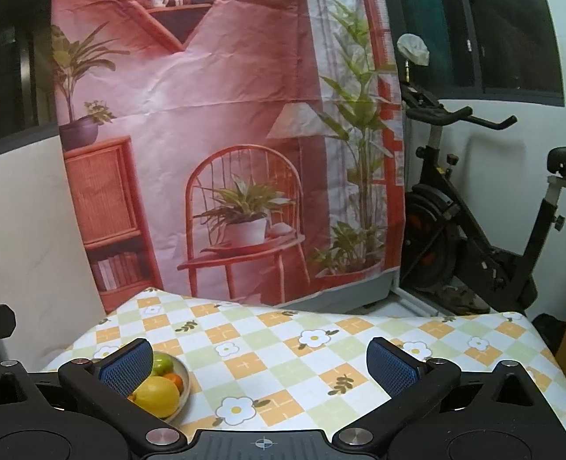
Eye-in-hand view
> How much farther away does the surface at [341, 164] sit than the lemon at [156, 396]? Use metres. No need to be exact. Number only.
0.85
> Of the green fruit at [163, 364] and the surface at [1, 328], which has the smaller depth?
surface at [1, 328]
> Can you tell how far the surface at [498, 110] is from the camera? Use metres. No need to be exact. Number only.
1.17
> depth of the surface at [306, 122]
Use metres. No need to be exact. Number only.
1.10
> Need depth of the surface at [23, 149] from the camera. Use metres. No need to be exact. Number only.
0.93
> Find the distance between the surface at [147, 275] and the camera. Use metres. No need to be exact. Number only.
0.97
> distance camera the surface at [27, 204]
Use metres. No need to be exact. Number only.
0.98
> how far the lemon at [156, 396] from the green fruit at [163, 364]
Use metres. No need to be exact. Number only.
0.11
